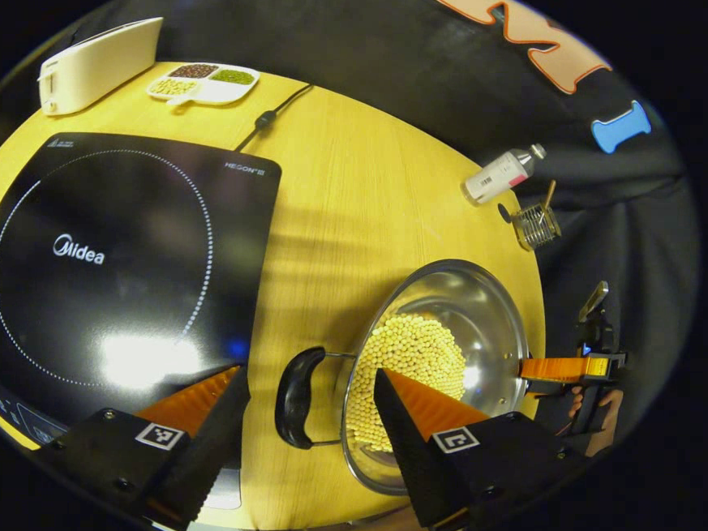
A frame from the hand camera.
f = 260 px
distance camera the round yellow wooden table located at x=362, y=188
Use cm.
30.8 cm
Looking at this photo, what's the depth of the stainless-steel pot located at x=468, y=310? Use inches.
11.1 in
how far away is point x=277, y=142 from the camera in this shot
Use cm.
27.4 cm
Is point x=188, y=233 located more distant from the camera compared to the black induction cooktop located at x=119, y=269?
yep
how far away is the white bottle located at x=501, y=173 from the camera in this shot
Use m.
0.362 m
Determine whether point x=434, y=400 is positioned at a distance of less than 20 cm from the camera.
yep
